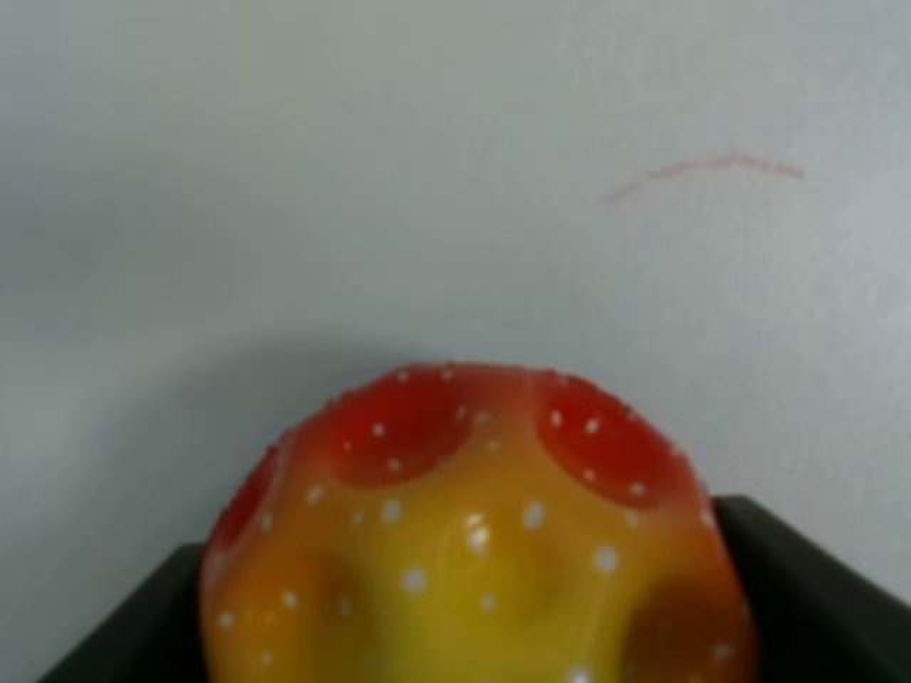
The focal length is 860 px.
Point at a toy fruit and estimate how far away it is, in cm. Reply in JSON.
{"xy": [477, 557], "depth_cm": 7.6}
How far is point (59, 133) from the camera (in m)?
0.13
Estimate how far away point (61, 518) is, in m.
0.13
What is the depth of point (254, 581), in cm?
8.3
